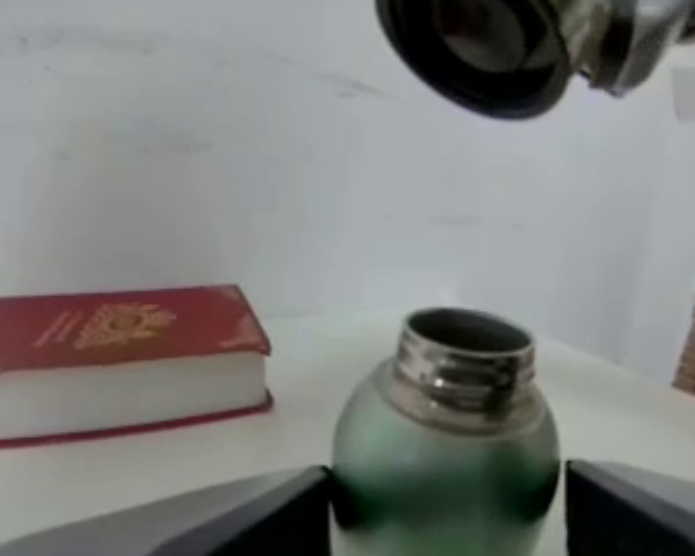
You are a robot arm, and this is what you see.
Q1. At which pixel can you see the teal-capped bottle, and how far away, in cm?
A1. not in the image

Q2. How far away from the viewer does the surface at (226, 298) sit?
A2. around 34.5 centimeters

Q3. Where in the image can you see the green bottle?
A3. (445, 492)

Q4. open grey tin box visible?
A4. no

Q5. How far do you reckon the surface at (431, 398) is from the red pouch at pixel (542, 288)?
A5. no red pouch in view

